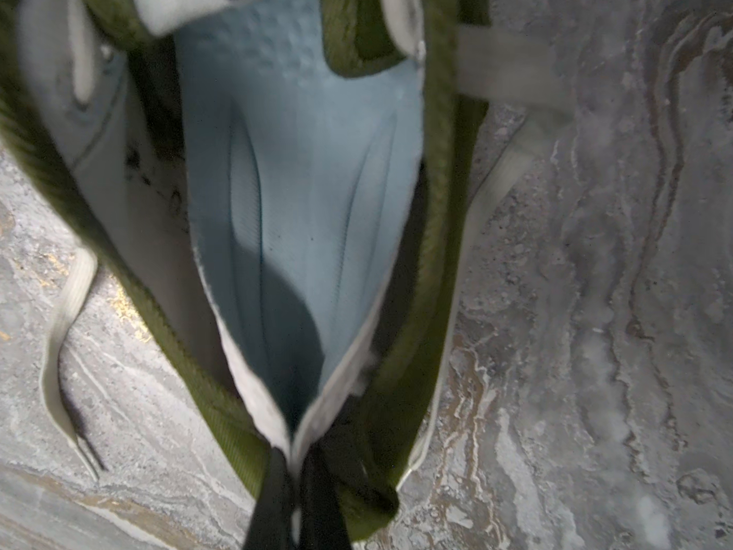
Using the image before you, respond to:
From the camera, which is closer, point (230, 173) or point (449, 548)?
point (230, 173)

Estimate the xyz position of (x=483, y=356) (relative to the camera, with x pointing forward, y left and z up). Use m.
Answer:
(0.173, -0.050, -0.034)

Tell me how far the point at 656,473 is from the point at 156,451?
0.801ft

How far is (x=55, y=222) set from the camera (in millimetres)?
126

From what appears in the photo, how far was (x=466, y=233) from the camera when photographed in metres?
0.157

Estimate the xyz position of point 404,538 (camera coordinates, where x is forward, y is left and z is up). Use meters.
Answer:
(0.189, -0.017, -0.126)

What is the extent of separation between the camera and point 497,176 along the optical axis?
0.507 feet

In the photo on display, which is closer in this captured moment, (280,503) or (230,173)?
(280,503)

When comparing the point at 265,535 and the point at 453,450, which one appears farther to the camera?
the point at 453,450

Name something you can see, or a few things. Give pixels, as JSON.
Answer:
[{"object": "insole", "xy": [301, 178]}]

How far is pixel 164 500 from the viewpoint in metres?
0.162

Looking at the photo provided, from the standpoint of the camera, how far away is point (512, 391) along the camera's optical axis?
17.9cm

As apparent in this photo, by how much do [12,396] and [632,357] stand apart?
0.288m

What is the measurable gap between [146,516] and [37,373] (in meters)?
0.086

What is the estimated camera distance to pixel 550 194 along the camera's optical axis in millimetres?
161

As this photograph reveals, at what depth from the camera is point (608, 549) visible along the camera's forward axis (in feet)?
0.691

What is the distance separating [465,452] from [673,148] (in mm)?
148

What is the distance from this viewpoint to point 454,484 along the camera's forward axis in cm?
18.6
